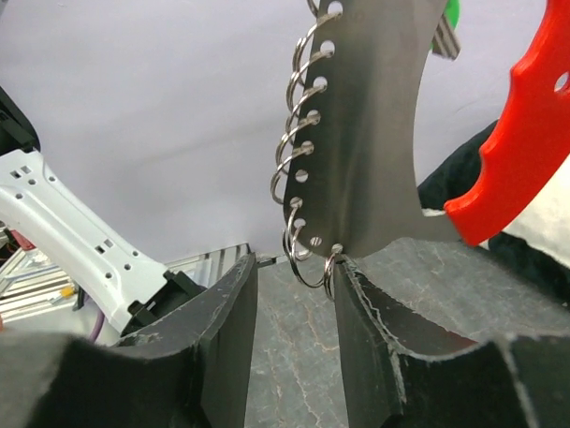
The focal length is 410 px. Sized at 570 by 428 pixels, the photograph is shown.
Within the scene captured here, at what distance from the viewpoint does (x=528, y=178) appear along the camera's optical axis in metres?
0.13

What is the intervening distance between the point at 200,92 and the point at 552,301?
1.785 feet

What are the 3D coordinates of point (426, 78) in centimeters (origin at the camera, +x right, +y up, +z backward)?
(22.2, 21.3, -62.6)

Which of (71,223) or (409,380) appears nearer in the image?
(409,380)

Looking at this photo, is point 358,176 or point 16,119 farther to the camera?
point 16,119

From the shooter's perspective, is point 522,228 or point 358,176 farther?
point 522,228

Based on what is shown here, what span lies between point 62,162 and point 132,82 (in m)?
0.18

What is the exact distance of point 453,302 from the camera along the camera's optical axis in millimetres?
484

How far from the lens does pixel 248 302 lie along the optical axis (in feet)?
0.38

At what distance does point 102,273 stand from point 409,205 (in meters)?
0.32

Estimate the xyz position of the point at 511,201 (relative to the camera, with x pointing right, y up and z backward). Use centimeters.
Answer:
(7.9, 0.4, -13.7)

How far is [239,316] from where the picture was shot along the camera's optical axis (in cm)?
9.8

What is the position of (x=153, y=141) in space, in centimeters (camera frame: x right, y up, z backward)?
(-20.7, 11.4, -65.0)

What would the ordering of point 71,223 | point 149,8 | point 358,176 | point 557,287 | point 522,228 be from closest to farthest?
point 358,176, point 71,223, point 557,287, point 522,228, point 149,8

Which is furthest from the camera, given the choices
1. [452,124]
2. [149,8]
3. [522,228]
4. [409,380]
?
[452,124]

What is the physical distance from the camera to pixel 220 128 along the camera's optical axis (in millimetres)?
646

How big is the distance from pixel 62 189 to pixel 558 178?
50.1cm

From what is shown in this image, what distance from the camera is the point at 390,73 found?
5.37 inches

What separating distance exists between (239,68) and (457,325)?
46.0 centimetres

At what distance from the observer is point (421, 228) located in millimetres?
152

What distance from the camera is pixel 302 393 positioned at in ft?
1.42

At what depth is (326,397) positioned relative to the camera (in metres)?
0.42

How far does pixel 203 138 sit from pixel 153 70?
12.1cm
